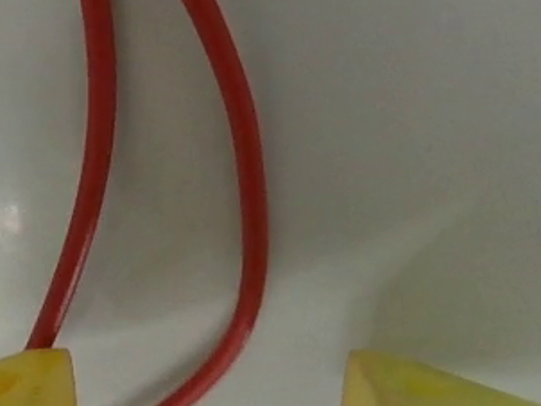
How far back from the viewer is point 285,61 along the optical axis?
0.079m

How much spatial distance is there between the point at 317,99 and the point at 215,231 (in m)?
0.022

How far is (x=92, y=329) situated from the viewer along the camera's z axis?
0.100 meters

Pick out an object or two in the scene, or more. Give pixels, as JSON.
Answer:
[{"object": "red strand", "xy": [249, 170]}]

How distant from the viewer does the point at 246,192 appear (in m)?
0.085

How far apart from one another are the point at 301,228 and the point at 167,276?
0.064ft

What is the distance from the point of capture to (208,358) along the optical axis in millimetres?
100

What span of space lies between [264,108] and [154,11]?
0.017 meters

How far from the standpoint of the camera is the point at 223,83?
0.255 feet

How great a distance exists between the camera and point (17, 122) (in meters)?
0.084

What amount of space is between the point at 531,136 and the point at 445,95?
0.037 ft

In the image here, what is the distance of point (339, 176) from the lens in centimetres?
8.7

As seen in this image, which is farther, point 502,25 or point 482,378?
point 482,378

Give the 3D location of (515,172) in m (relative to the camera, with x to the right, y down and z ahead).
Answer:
(0.029, -0.004, 0.086)

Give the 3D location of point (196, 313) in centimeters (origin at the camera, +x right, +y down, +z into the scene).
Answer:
(-1.0, 1.5, 9.8)

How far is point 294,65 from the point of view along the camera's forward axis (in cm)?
7.9

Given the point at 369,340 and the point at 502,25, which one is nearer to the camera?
the point at 502,25
